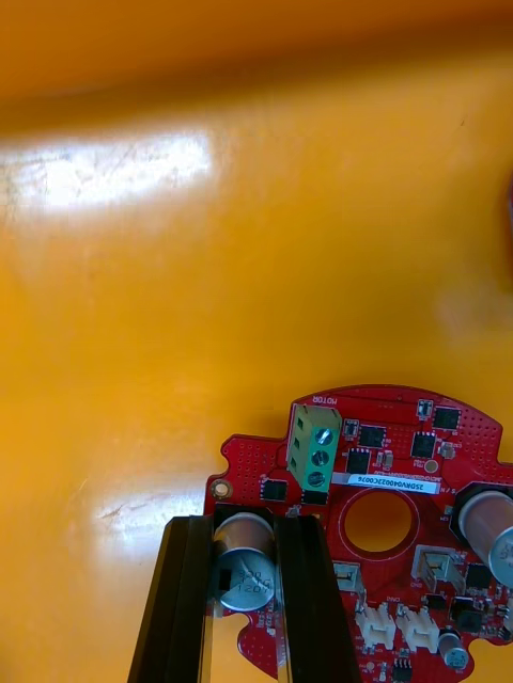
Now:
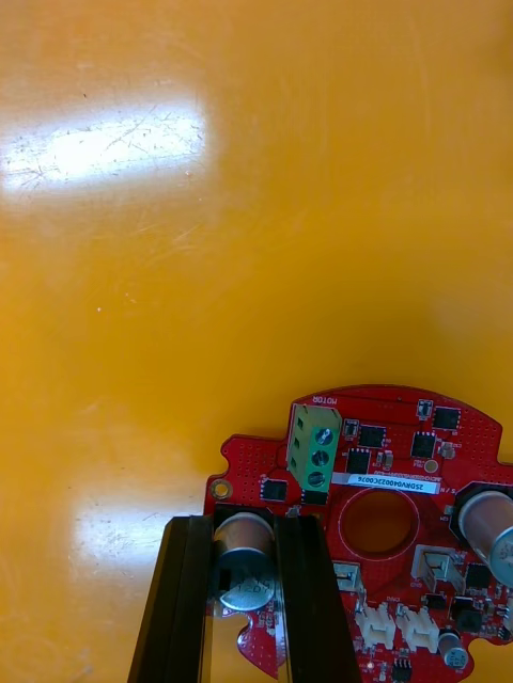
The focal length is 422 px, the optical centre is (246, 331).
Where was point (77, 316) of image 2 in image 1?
[96, 444]
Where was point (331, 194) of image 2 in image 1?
[307, 342]
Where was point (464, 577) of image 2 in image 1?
moved
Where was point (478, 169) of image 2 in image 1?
[435, 316]
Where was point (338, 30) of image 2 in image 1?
[307, 209]
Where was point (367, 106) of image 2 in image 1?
[335, 269]
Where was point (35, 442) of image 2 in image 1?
[68, 541]
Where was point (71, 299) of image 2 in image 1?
[90, 431]
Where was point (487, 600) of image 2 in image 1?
moved
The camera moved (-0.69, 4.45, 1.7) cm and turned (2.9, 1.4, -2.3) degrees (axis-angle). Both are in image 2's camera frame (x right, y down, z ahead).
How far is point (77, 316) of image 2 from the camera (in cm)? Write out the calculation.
Match in image 1: (96, 444)
Lens distortion: small
With the camera's turn undone = (96, 444) rotated by (-2.9, -1.4, 2.3) degrees = (77, 462)
Shift in y = 462 - 316 = 146 px
Pixels from centre = 462 - 331 = 131 px
Depth = (focal length × move down - pixels from centre × move ahead) / shift = (422 × 4.45 - 131 × 1.7) / 146 = (1877.9 - 222.7) / 146 = 1655.2 / 146 = 11.3 cm
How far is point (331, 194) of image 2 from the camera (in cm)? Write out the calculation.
Match in image 1: (307, 342)
Lens distortion: small
With the camera's turn undone = (307, 342) rotated by (-2.9, -1.4, 2.3) degrees = (296, 366)
Shift in y = 366 - 194 = 172 px
Pixels from centre = 366 - 331 = 35 px
Depth = (focal length × move down - pixels from centre × move ahead) / shift = (422 × 4.45 - 35 × 1.7) / 172 = (1877.9 - 59.5) / 172 = 1818.4 / 172 = 10.6 cm
